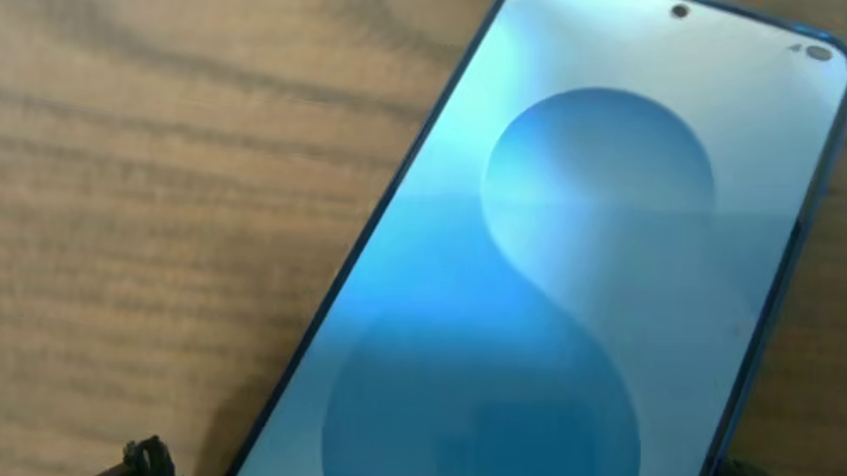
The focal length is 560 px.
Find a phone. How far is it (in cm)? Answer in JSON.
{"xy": [476, 461], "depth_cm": 9.4}
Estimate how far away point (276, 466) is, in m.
0.098
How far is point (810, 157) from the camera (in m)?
0.104
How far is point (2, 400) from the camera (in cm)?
11.4
